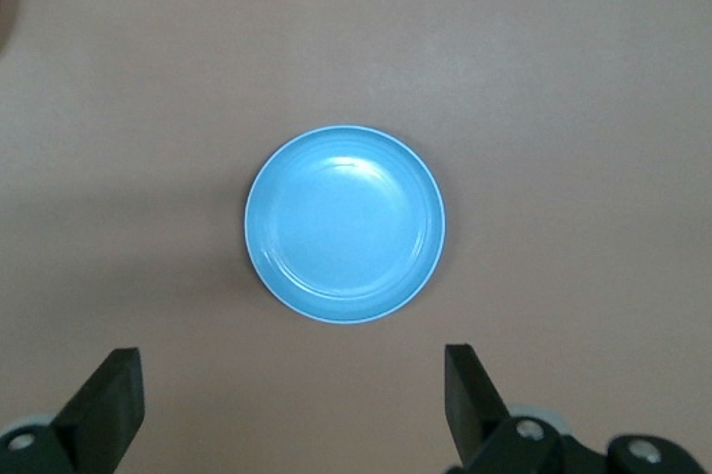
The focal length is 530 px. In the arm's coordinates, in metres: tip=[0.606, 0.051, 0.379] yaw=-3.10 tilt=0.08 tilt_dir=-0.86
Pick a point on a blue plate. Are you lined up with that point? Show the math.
Blue plate: pixel (344, 213)
Spot straight below the gripper: (335, 201)
Error right in the picture: about 0.009 m
Error up in the picture: about -0.012 m
Picture right, in the arm's axes = (cos(yaw), sin(yaw)) = (cos(-3.10), sin(-3.10)) = (-0.999, -0.042)
Picture up, in the arm's axes = (-sin(yaw), cos(yaw)) = (0.042, -0.999)
Move = error right * picture right + error up * picture up = 0.009 * (-0.999, -0.042) + (-0.012) * (0.042, -0.999) = (-0.009, 0.012) m
New position = tip + move = (0.606, 0.051) + (-0.009, 0.012) = (0.597, 0.063) m
Distance to move = sqrt((-0.009)^2 + 0.012^2) = 0.015 m
Lined up (within 0.02 m)? 0.015 < 0.02, so yes
